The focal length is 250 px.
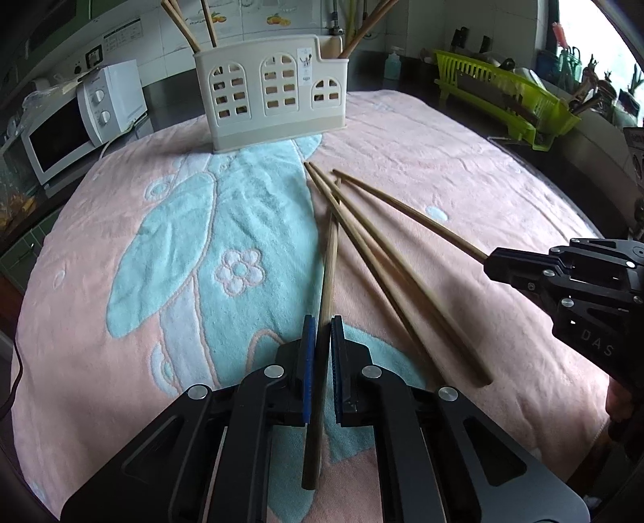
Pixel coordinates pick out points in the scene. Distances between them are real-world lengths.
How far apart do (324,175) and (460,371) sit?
0.196 meters

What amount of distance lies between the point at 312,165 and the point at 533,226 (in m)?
0.253

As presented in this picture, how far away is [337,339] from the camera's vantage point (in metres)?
0.102

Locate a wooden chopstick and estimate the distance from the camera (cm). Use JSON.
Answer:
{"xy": [328, 262], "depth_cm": 16.6}

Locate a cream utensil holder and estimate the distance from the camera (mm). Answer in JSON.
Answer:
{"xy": [273, 93], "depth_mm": 251}

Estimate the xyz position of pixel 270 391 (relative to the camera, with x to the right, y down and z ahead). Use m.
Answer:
(-0.018, 0.043, 0.072)

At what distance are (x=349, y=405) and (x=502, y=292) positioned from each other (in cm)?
15.4

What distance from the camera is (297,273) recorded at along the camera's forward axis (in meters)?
0.165

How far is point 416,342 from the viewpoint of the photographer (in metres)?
0.132

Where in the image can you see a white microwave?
[60,133]

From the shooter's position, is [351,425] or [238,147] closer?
[351,425]

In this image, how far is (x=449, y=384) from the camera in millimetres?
114

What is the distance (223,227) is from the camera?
193mm

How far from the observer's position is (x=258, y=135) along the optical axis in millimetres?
288

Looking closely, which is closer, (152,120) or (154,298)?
(154,298)

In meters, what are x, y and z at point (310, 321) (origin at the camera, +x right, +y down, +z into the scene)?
(-0.007, 0.030, 0.118)

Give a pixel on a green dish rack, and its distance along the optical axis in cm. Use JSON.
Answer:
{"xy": [507, 93], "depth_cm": 40.8}

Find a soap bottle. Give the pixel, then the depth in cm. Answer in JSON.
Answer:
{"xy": [392, 62], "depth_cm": 76.7}

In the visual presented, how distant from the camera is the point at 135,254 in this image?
17.4 centimetres

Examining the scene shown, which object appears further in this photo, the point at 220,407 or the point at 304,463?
the point at 304,463

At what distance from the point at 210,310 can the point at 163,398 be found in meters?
0.067

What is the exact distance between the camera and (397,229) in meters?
0.192
